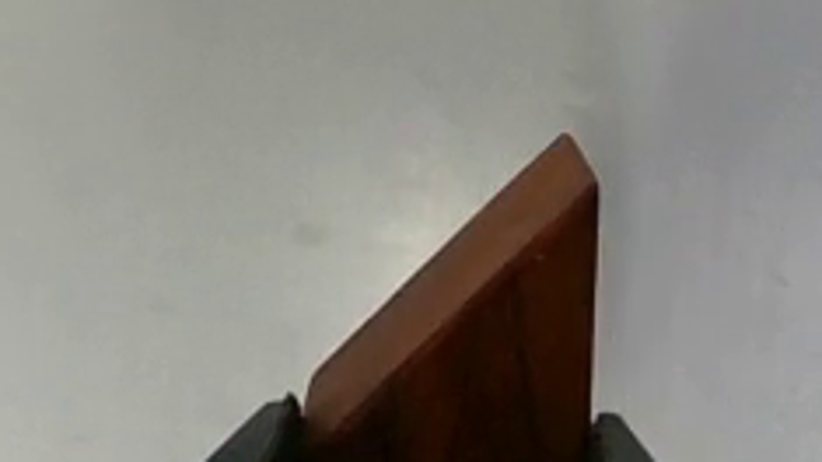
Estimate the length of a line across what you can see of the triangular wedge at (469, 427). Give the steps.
Real size ≈ 2.9 cm
Edge pixels: (301, 422), (588, 432)
Size in pixels = √((588 − 301)² + (432 − 422)²) = 287 px
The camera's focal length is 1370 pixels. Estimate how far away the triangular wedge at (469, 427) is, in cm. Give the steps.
Depth = focal length × real size ÷ size in pixels = 1370 × 2.9 ÷ 287 = 13.8 cm
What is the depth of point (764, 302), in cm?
24.9
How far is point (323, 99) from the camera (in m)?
0.257
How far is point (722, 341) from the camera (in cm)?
25.1
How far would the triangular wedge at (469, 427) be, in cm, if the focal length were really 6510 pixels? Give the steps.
Depth = focal length × real size ÷ size in pixels = 6510 × 2.9 ÷ 287 = 65.8 cm
